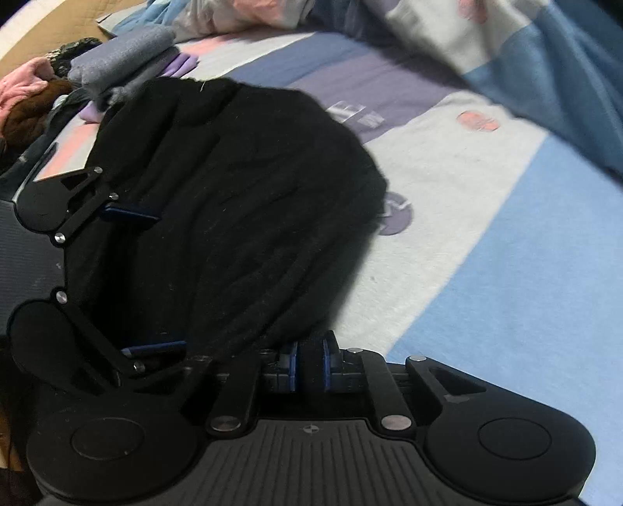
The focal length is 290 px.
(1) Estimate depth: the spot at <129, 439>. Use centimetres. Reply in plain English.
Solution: In camera coordinates, the spot at <129, 439> has a depth of 4.3 centimetres.
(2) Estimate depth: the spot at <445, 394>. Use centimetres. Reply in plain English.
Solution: In camera coordinates, the spot at <445, 394> has a depth of 6.5 centimetres.
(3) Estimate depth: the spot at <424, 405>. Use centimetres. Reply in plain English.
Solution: In camera coordinates, the spot at <424, 405> has a depth of 6.9 centimetres.
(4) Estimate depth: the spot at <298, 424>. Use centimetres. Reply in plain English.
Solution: In camera coordinates, the spot at <298, 424> has a depth of 5.7 centimetres.
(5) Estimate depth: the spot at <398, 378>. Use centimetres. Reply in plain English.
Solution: In camera coordinates, the spot at <398, 378> has a depth of 8.4 centimetres.
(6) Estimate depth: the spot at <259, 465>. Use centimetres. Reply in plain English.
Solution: In camera coordinates, the spot at <259, 465> has a depth of 4.4 centimetres.
